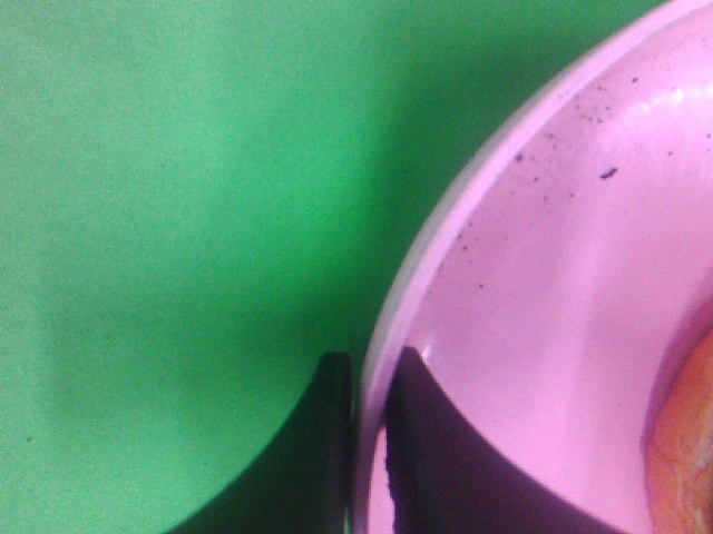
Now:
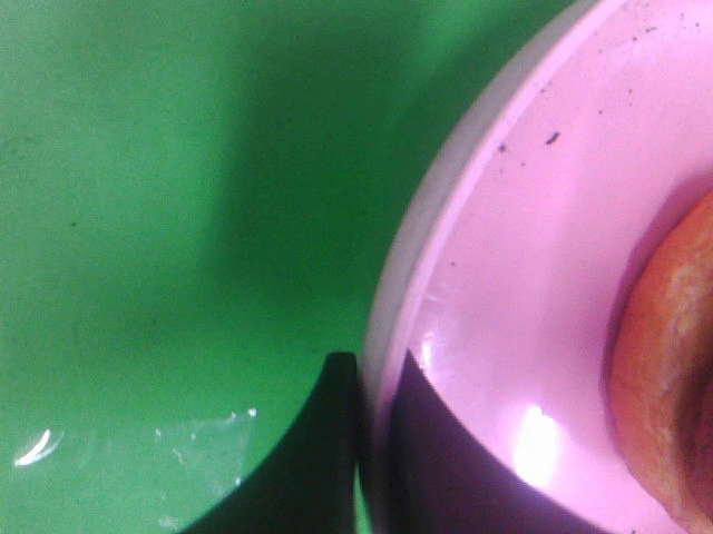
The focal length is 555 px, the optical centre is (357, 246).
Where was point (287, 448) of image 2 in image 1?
on the gripper
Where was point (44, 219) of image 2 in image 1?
out of view
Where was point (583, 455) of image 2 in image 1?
out of view
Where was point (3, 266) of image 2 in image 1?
out of view
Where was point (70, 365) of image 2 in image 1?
out of view
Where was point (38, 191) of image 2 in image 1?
out of view
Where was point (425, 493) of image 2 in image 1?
on the gripper
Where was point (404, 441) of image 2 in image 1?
on the gripper
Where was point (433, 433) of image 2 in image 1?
on the gripper
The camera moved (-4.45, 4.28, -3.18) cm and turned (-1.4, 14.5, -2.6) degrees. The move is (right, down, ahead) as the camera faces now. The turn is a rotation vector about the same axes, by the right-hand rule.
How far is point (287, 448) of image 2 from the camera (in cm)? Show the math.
Same point in image 1: it moves with the camera, so can't triangulate
Depth ≈ 7.8 cm
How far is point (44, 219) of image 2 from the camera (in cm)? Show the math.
Same point in image 1: out of view, so can't triangulate
Depth ≈ 11.6 cm
